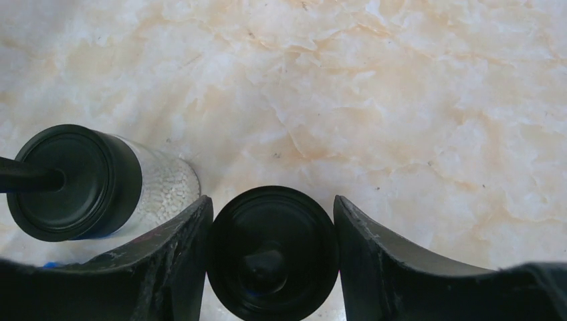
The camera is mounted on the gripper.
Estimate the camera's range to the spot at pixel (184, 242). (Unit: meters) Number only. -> 0.096
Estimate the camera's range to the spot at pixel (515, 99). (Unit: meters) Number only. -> 0.235
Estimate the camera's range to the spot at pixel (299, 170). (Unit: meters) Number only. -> 0.245
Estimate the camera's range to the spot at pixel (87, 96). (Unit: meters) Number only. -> 0.279
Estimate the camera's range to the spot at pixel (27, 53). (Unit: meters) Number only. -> 0.294
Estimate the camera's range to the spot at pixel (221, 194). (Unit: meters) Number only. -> 0.249
